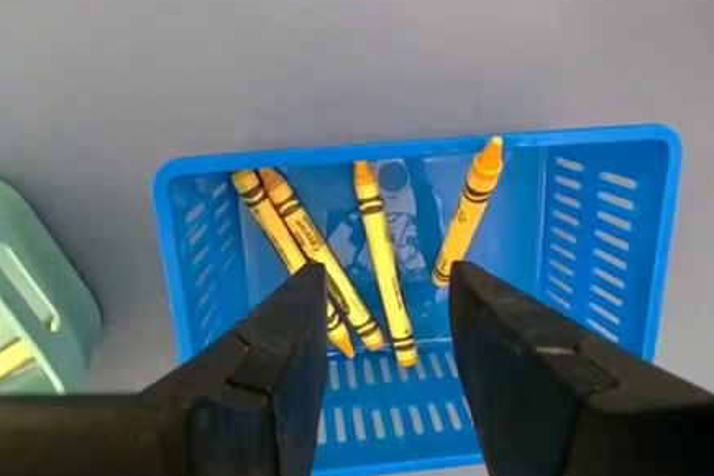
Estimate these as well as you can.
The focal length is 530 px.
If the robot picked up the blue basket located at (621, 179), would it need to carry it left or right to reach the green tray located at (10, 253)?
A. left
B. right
A
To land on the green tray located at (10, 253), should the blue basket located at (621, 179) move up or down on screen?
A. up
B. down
B
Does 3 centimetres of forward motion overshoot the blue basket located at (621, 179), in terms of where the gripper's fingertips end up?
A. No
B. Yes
A
